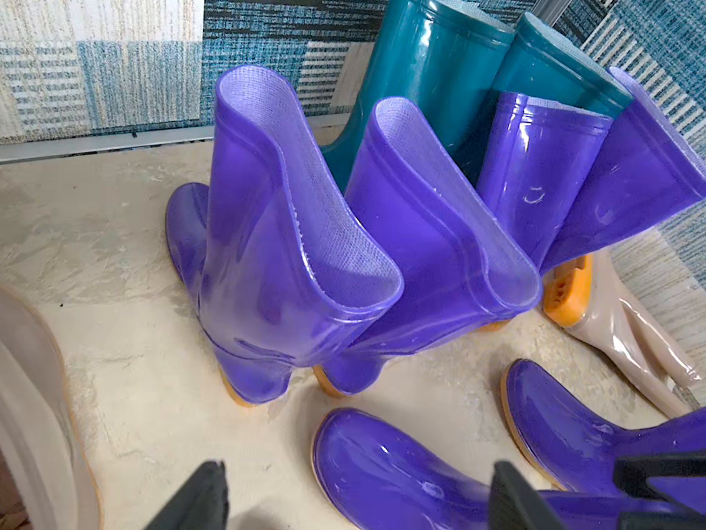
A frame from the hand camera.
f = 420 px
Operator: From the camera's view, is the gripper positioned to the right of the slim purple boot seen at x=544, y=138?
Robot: no
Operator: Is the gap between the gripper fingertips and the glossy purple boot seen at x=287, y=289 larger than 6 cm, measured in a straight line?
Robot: yes
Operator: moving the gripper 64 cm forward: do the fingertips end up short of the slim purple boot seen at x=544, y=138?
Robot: no
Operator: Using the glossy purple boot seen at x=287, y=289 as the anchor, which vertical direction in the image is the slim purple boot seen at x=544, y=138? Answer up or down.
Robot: up
